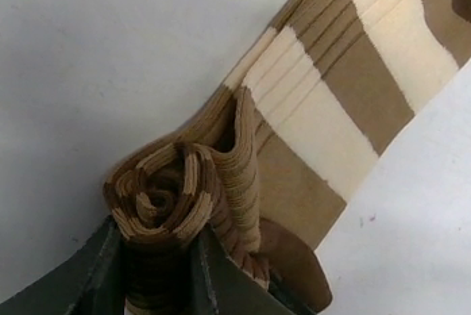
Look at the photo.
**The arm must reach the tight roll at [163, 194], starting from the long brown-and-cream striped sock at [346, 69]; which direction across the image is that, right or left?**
left

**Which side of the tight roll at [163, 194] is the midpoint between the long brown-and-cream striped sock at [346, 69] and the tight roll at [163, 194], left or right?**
right

